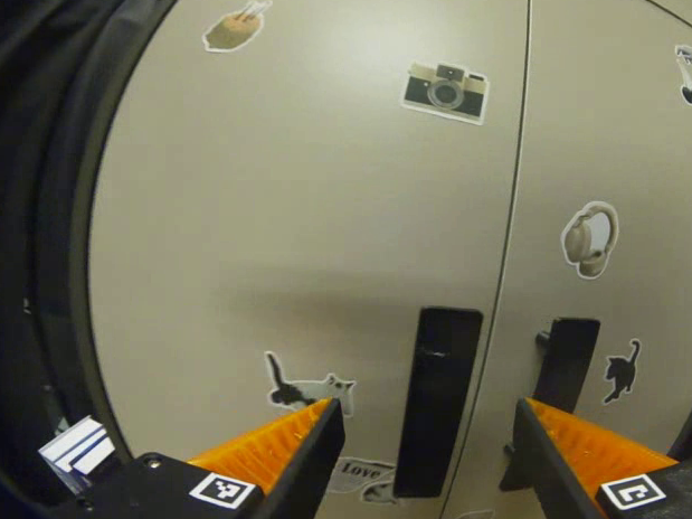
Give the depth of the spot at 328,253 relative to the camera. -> 18.9 cm.
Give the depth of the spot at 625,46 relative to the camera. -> 16.4 cm.
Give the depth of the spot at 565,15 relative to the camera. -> 16.5 cm.
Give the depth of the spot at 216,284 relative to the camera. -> 19.4 cm.
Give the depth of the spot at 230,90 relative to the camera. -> 18.2 cm.
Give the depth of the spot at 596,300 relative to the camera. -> 18.6 cm.
